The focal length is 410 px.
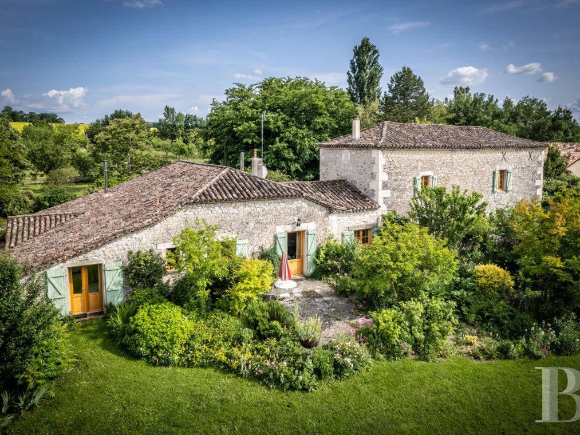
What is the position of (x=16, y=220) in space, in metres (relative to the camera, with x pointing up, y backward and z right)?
(-0.12, -15.89, -10.75)

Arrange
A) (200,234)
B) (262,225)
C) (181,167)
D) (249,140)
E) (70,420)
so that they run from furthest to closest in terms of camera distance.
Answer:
(249,140) → (181,167) → (262,225) → (200,234) → (70,420)

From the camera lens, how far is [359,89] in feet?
153

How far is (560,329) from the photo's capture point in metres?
11.8

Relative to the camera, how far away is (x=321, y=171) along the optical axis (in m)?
21.5

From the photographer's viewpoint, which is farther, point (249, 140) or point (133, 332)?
point (249, 140)

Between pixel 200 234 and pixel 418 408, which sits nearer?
pixel 418 408

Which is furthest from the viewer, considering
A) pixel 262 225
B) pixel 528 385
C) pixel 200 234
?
pixel 262 225

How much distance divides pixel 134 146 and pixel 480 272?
3710cm

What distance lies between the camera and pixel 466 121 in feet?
141

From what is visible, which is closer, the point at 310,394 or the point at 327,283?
the point at 310,394

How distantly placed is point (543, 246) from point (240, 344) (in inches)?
383

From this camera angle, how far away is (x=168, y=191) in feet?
50.6

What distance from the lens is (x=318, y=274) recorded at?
1618 cm

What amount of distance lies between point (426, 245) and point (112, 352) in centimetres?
917

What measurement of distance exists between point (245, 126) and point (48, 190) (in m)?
18.0

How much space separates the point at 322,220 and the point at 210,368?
7.99 m

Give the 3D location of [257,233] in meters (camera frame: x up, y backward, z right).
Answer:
(-0.59, -14.86, -1.17)

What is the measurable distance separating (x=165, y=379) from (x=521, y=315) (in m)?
10.2

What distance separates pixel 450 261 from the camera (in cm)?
1234

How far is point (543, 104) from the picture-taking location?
152ft

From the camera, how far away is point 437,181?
19.5 metres

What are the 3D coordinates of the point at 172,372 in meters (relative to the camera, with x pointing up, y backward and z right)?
(-3.67, -9.60, -2.79)
